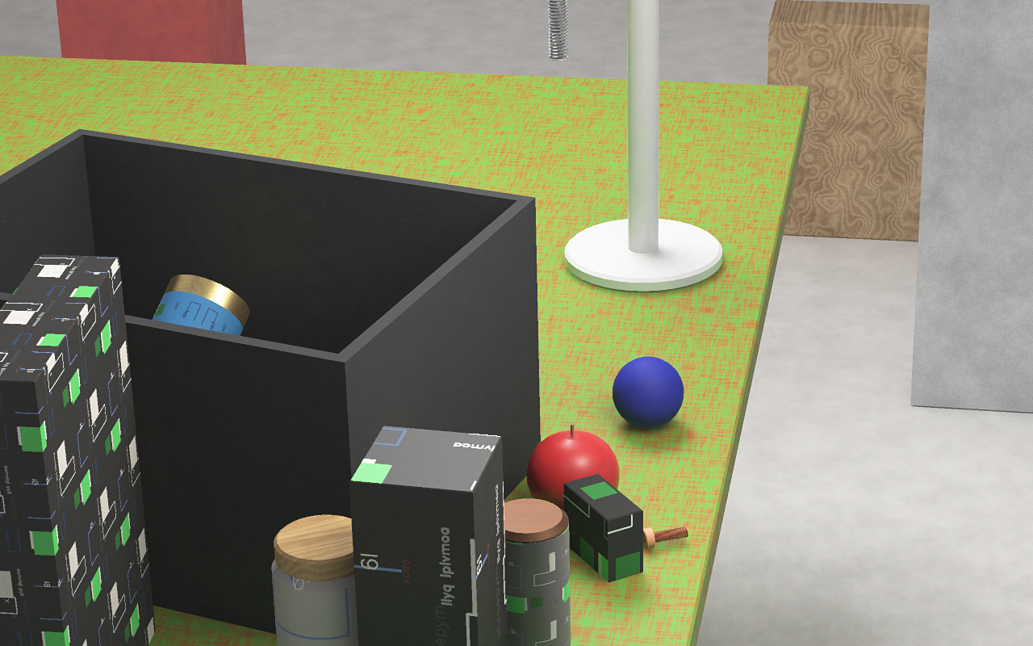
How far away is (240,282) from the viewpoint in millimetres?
2000

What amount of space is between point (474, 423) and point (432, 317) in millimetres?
124

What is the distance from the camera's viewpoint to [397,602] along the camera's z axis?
1.517 m

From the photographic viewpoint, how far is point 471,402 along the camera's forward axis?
1.817 meters

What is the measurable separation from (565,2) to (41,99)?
0.886 meters

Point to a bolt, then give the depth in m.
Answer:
[662,536], 1.829 m

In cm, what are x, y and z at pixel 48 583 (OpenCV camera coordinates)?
(-28.2, 15.7, 151.9)

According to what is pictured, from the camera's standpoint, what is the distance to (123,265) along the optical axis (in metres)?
2.043

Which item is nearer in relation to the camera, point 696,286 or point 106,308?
point 106,308

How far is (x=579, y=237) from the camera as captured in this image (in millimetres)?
2319

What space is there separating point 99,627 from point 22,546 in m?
0.120

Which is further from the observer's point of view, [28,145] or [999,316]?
[999,316]

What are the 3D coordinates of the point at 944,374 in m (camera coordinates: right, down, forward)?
(0.597, 0.071, 3.516)

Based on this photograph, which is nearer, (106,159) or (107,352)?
(107,352)

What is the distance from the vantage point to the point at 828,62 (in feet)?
13.032

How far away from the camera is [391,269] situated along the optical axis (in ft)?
6.344

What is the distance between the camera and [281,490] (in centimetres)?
168.5

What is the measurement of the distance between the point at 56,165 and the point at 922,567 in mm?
1519

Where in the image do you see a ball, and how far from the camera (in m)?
[648, 392], 1.969 m
